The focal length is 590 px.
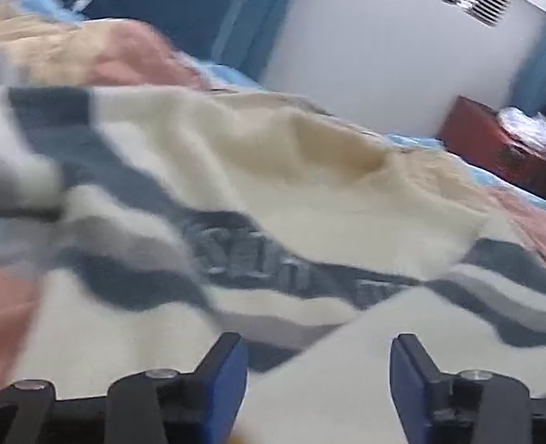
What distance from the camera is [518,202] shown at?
2.807ft

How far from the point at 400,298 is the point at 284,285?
0.289 ft

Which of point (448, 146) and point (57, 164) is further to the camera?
point (448, 146)

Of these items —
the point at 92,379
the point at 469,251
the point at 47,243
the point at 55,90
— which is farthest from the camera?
the point at 469,251

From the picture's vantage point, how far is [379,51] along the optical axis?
7.662 feet

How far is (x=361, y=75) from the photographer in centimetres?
238.6

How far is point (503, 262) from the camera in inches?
22.06

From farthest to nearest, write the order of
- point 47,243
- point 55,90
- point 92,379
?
point 55,90
point 47,243
point 92,379

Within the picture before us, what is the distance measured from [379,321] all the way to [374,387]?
0.181ft

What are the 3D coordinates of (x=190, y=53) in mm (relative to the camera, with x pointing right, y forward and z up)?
(-208, 1422, 415)

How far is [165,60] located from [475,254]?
439 millimetres

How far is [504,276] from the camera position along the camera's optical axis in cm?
53.1

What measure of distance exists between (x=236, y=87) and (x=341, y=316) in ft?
1.50

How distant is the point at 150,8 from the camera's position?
1.38 metres

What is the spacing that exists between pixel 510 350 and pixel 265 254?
21.0cm

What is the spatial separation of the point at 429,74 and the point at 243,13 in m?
0.83

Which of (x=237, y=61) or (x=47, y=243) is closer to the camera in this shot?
(x=47, y=243)

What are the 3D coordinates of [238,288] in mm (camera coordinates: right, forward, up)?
(-25, 433, -49)

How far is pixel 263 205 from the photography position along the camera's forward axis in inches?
21.62

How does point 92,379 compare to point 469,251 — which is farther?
point 469,251

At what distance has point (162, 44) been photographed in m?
0.73

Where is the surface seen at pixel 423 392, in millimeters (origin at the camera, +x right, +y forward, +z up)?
(28, 107, -33)

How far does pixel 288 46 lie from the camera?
2.31 m
